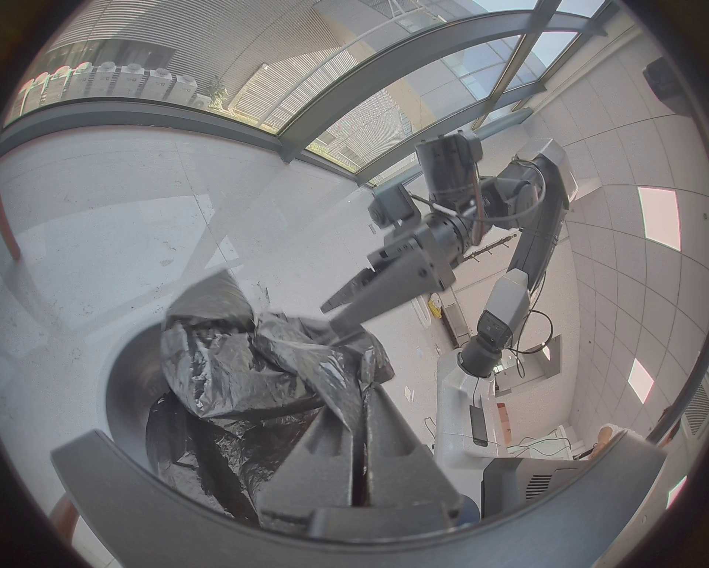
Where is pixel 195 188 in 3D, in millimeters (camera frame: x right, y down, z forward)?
(-497, -304, 459)

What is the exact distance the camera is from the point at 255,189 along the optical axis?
2.302ft

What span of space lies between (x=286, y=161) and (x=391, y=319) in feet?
4.143

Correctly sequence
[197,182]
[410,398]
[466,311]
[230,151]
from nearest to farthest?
[197,182] → [230,151] → [410,398] → [466,311]

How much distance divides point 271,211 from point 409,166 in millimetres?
2708

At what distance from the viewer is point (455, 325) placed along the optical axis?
3.539 metres

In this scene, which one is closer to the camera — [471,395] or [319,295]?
[471,395]

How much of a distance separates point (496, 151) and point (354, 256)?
3324 millimetres

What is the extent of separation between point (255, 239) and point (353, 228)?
3.141ft

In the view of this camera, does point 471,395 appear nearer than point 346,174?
Yes

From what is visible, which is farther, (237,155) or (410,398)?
(410,398)

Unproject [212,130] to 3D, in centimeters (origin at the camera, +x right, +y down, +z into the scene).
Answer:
(-58.2, -63.6, 53.8)

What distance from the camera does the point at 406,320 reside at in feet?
5.420

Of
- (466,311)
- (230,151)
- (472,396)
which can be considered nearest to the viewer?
(472,396)

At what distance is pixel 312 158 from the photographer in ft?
4.081

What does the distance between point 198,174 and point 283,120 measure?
2.206ft

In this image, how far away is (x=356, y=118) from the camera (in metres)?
1.136

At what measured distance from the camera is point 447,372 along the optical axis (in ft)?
1.271

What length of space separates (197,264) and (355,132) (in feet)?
5.097

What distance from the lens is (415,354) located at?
1533 millimetres

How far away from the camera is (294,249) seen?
30.54 inches

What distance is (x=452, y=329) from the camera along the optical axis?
11.725 ft

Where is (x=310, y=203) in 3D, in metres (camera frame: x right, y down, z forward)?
(-0.251, -0.475, 1.056)
